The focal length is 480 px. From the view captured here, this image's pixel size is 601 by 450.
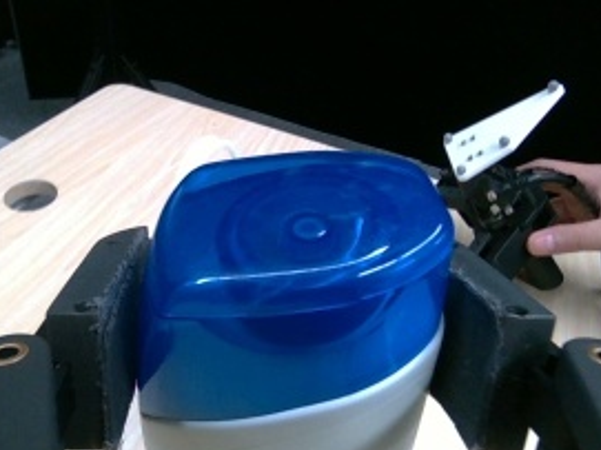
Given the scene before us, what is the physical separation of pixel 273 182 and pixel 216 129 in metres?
0.498

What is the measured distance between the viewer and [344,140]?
1.626 meters

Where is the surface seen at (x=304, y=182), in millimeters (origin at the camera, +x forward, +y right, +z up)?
(88, 0, 8)

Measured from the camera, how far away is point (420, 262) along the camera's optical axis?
0.246 ft

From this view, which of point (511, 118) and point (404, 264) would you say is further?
point (511, 118)

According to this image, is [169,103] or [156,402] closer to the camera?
[156,402]

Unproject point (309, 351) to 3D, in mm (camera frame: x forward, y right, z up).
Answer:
(71, 1, -19)

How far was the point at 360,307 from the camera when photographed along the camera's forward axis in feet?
0.234

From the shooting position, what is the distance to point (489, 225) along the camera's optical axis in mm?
384

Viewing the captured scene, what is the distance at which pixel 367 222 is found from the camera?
79 millimetres

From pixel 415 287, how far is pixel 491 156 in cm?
30.9

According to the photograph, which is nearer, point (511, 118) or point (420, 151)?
point (511, 118)

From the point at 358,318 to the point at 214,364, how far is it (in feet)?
0.074

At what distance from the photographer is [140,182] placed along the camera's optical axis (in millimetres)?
468

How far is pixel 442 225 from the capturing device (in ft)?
0.264

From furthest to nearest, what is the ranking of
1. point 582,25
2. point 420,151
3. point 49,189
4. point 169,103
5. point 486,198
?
point 420,151, point 582,25, point 169,103, point 49,189, point 486,198

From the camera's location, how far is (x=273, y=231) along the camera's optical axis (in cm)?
7.7

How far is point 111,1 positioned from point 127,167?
1048 mm

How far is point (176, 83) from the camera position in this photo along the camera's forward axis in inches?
68.02

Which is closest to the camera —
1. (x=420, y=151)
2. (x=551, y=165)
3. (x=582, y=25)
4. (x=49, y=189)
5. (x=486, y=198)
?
(x=486, y=198)

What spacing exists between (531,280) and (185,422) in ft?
1.397

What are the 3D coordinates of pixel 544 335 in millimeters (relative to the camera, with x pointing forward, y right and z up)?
(76, 35, -16)
